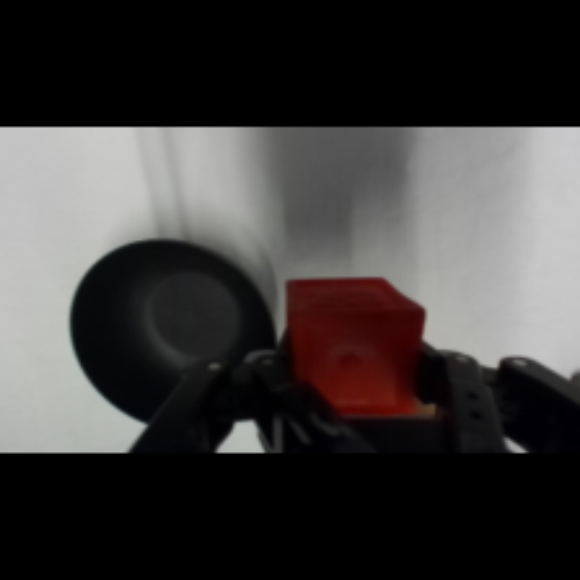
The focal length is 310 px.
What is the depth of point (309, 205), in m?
0.284
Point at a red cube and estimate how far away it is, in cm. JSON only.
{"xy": [353, 345], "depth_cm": 12.7}
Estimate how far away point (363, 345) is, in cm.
12.7
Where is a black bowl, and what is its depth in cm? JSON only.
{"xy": [169, 324], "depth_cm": 32.1}
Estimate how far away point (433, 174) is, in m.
0.271
